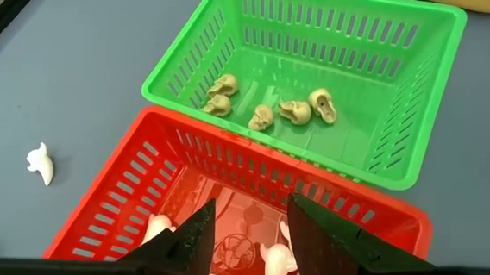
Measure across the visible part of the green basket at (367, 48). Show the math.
Actual size ≈ 15.6 cm
Edges: (185, 25), (438, 104)
Apparent size = √((438 - 185)² + (104 - 25)²) = 265 px
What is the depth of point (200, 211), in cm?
8.5
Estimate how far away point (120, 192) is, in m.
0.166
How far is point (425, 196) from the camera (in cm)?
17.2
